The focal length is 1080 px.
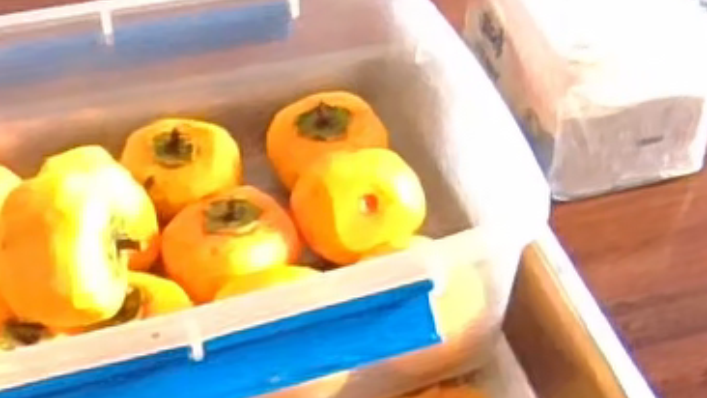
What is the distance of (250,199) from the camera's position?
0.525 metres

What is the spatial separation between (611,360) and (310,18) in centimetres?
24.0

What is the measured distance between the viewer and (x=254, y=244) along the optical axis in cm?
50.8

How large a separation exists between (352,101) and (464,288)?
139mm

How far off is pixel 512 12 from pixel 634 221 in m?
0.137

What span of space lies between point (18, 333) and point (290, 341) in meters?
0.105

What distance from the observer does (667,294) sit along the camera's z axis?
0.546 metres

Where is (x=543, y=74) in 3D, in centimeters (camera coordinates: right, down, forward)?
(10.3, -6.7, 57.4)

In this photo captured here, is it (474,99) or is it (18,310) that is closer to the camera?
(18,310)

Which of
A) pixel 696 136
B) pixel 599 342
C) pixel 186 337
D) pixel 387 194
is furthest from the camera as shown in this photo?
pixel 696 136

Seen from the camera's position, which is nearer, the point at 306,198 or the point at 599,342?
the point at 599,342

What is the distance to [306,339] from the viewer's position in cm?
41.9

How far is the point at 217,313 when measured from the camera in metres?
0.401

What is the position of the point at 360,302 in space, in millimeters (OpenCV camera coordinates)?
(3, 40, 420)

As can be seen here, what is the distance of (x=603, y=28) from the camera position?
0.566 meters

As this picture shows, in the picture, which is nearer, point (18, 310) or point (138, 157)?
point (18, 310)

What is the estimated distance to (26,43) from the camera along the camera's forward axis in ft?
1.794

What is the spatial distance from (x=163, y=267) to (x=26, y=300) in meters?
0.106

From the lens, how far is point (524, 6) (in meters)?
0.598

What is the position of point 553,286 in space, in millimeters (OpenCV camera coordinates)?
(90, 40, 483)

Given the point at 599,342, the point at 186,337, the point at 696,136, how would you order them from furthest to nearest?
1. the point at 696,136
2. the point at 599,342
3. the point at 186,337

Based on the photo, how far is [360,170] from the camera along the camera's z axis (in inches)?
20.56

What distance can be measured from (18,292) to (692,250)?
0.347m
